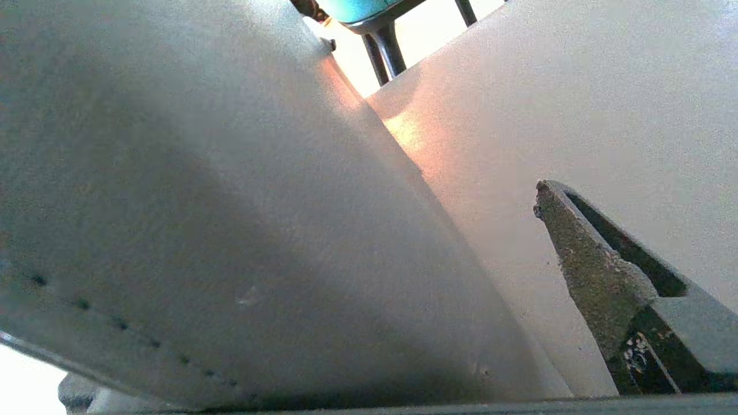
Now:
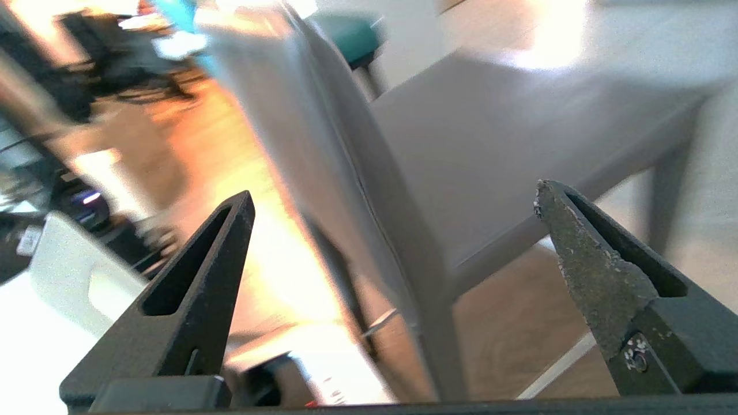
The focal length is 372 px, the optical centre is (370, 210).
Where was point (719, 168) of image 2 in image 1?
out of view
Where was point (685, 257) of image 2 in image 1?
out of view
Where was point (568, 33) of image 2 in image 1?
out of view
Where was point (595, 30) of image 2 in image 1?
out of view
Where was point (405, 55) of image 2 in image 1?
out of view
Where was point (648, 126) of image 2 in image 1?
out of view
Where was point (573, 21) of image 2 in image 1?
out of view
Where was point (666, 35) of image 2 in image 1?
out of view
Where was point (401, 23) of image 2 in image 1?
out of view
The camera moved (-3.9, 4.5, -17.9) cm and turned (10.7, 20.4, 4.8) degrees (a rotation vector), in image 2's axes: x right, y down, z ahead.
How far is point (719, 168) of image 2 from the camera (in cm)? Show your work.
Match in image 1: out of view, so can't triangulate
Depth by eye ~ 97.6 cm
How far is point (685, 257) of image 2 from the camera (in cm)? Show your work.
Match in image 1: out of view, so can't triangulate
Depth by eye ~ 82.3 cm
